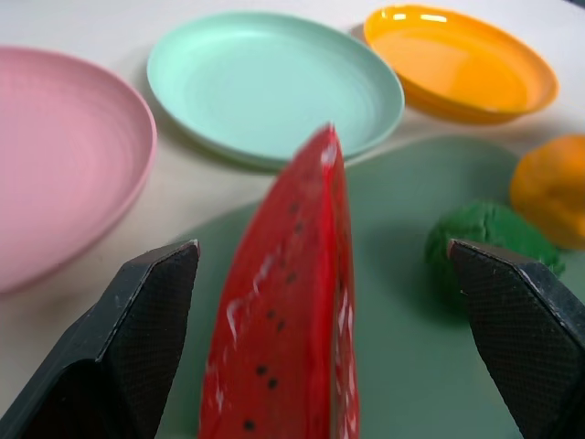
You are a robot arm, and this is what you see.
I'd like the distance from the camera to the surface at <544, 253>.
6 in
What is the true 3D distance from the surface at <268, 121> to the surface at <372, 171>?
3 in
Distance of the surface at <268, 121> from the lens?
11 in
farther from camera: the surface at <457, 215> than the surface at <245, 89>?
No
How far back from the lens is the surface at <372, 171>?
10 in
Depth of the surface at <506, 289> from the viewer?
3 in
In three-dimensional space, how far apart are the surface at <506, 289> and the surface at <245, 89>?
10 in
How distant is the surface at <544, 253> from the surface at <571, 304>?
5 in
